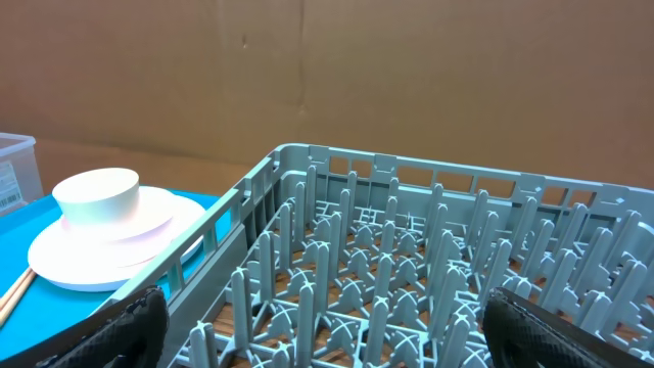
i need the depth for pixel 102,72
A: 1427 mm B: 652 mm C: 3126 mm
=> B: 652 mm
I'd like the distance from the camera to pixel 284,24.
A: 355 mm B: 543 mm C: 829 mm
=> B: 543 mm
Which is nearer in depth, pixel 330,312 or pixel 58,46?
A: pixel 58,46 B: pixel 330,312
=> B: pixel 330,312
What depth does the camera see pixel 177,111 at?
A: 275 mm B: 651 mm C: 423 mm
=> B: 651 mm
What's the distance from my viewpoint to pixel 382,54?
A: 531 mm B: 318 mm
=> A: 531 mm
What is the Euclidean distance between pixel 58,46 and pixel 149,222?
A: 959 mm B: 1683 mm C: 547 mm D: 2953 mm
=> C: 547 mm
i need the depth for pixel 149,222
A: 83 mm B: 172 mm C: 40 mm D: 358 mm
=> D: 358 mm
